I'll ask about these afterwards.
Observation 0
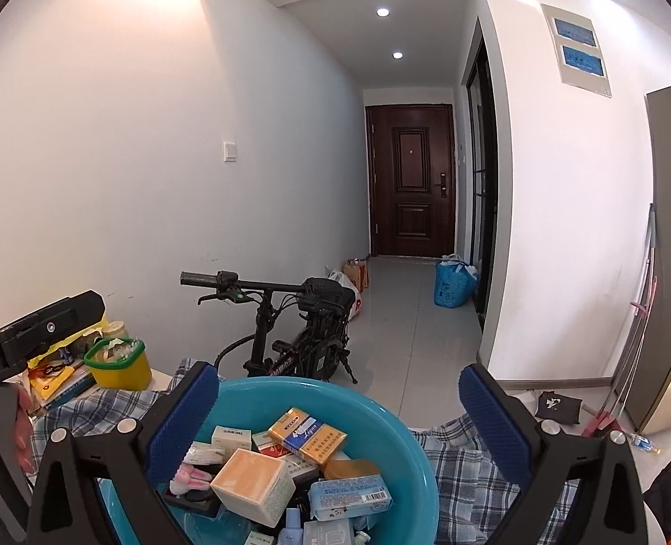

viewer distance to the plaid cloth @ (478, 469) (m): 0.3
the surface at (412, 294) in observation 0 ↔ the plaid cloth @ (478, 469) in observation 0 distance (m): 2.6
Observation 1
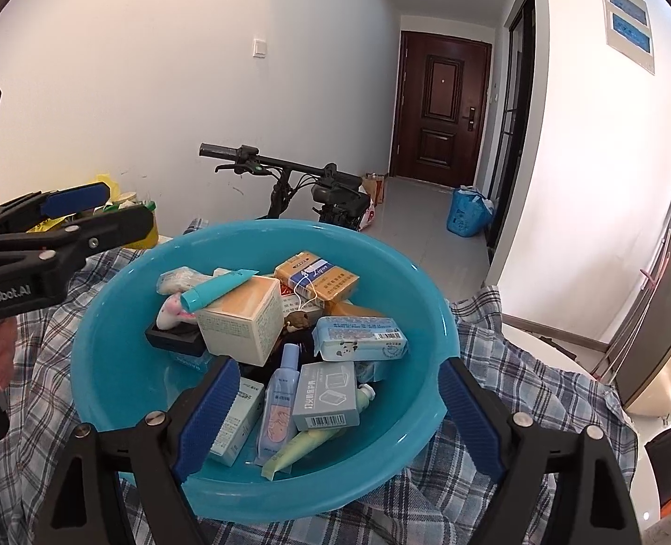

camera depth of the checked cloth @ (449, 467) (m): 0.2
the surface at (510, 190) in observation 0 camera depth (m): 1.1
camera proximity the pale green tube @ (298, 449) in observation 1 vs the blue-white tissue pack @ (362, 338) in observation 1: pale green tube
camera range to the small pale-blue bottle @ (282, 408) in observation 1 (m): 0.2
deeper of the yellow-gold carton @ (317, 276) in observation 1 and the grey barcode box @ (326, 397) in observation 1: yellow-gold carton
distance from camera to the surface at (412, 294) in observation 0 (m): 2.8
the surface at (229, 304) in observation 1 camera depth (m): 0.2
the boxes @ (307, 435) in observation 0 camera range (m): 0.3
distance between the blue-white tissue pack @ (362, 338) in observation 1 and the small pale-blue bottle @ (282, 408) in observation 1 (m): 0.1
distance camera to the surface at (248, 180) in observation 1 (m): 1.3
